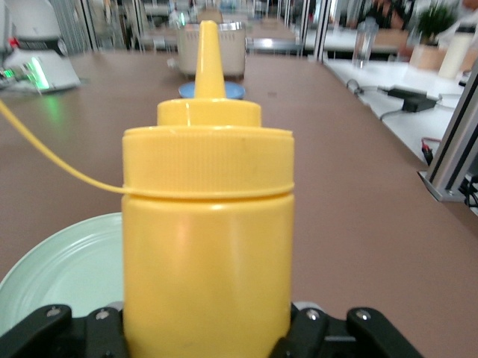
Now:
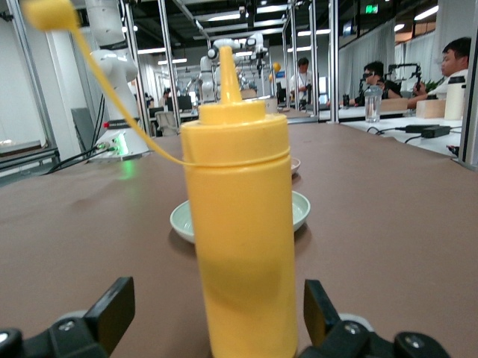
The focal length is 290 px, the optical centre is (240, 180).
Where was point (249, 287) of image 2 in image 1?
out of view
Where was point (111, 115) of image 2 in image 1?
[19, 29]
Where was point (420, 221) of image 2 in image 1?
hidden
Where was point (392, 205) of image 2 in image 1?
[317, 272]
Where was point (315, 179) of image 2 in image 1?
hidden
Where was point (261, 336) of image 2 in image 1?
out of view
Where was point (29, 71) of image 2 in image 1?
out of view
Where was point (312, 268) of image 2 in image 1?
out of view
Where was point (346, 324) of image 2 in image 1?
on the gripper
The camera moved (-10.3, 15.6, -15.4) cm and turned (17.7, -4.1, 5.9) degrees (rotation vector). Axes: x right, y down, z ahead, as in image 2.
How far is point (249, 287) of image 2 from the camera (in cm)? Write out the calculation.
Same point in image 1: out of view, so can't triangulate
Depth ≈ 16.2 cm
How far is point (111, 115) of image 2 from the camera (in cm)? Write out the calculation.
Same point in image 1: (19, 29)
Lens distortion: small
Without the rotation = (19, 29) rotated by (-17.7, 4.1, -5.9) degrees = (59, 153)
Parallax in x = 59 - 111 = -52 px
Pixels from centre = 59 - 240 = -181 px
Depth = (focal length × move right - pixels from centre × move ahead) / parallax = (290 × (-10.3) - (-181) × (-15.4)) / (-52) = (-2987 - 2787.4) / (-52) = -5774.4 / (-52) = 111.0 cm
